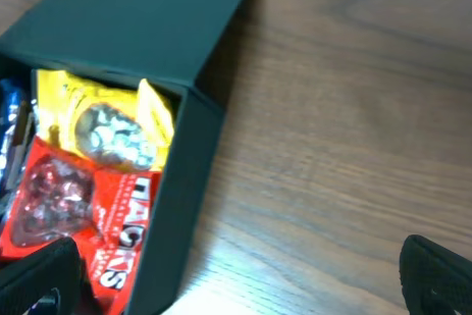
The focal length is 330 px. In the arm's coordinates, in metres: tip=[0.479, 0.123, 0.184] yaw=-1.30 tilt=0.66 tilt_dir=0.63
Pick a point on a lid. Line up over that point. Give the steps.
Lid: at (132, 19)
Where the gripper would land: (296, 225)
Offset right in the picture ≈ -0.132 m
Offset up in the picture ≈ 0.176 m
Picture right, in the arm's axes = (cos(yaw), sin(yaw)) = (cos(-1.30), sin(-1.30)) = (0.267, -0.964)
Picture up, in the arm's axes = (-sin(yaw), cos(yaw)) = (0.964, 0.267)
Move = offset right * picture right + offset up * picture up = -0.132 * (0.267, -0.964) + 0.176 * (0.964, 0.267) = (0.134, 0.174) m
Target = tip + move = (0.479, 0.123) + (0.134, 0.174) = (0.613, 0.297) m
Length of the move = sqrt(0.134^2 + 0.174^2) = 0.220 m
Lined up before moving (within 0.02 m)? 0.220 >= 0.02, so no
